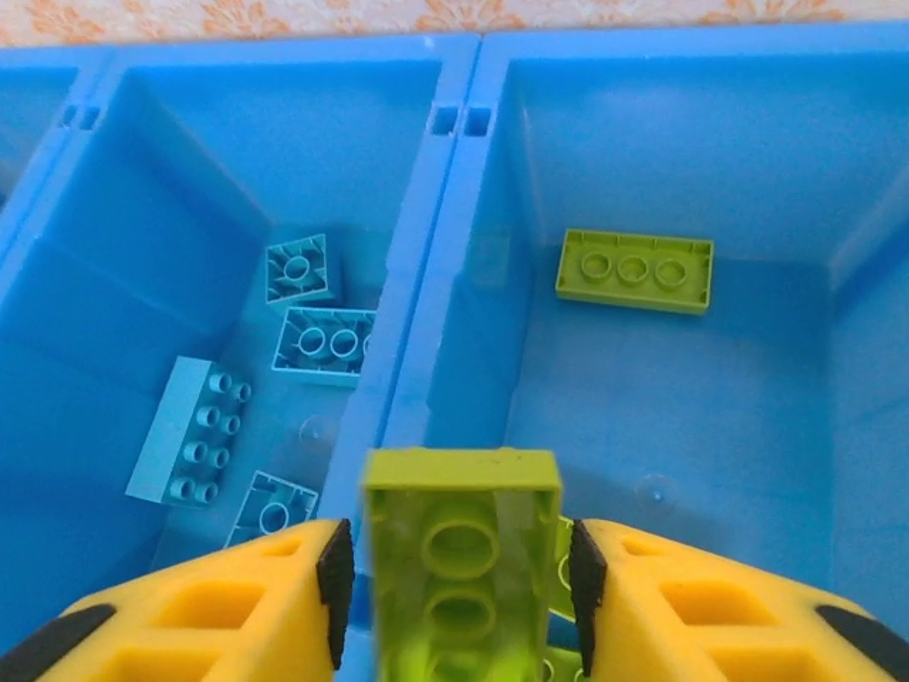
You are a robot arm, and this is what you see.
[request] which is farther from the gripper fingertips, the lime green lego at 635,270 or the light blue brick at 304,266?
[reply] the light blue brick
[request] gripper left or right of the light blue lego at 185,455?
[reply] right
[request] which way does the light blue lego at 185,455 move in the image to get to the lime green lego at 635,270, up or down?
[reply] up
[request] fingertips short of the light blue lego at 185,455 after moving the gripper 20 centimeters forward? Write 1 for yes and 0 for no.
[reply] 0
